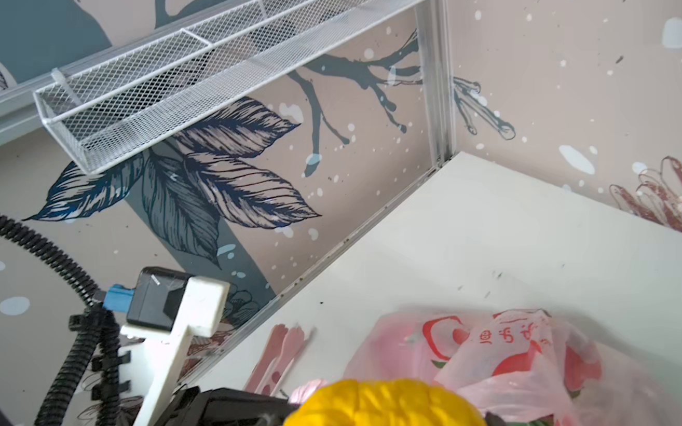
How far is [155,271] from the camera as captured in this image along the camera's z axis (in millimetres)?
211

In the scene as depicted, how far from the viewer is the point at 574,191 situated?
1.898 feet

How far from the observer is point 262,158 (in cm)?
55.1

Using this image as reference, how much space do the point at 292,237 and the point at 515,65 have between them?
464 millimetres

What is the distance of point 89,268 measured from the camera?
46.6cm

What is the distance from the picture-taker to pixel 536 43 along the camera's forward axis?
517 mm

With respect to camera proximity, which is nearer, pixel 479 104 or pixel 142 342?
pixel 142 342

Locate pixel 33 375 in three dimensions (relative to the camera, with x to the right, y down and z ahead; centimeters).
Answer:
(-37.8, 19.1, 47.0)

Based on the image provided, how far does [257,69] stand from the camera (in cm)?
41.3

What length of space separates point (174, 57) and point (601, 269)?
1.942 ft

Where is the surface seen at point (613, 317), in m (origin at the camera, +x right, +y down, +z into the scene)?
(0.349, 0.125, 0.403)

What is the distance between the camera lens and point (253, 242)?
59.1 centimetres

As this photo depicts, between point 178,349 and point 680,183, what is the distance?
0.63 metres

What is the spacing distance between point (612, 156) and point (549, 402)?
44.3cm

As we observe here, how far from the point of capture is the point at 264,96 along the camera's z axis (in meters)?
0.52

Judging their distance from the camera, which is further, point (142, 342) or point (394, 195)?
point (394, 195)

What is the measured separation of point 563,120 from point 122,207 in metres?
0.65

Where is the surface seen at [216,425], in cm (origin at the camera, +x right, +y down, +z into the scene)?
(-7.1, 11.5, 20.5)

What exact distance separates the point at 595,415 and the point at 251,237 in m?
0.50

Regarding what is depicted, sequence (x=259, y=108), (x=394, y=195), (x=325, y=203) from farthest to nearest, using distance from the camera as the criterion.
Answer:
(x=394, y=195) → (x=325, y=203) → (x=259, y=108)

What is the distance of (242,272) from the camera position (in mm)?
600

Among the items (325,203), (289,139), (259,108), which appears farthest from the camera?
(325,203)

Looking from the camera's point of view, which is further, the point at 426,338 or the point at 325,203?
the point at 325,203
